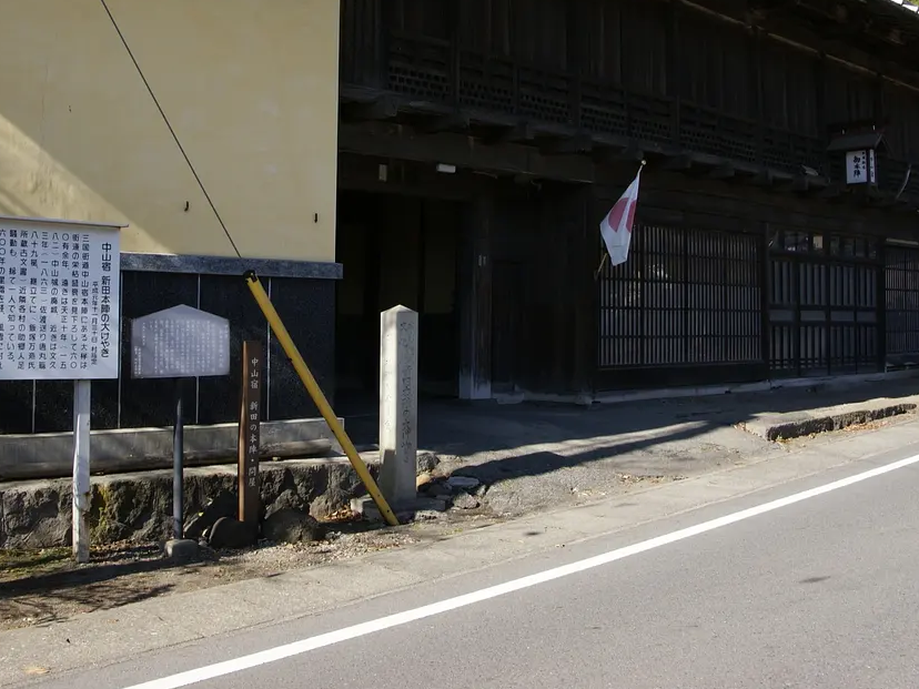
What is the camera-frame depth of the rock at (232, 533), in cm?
748.0
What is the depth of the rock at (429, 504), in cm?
875.0
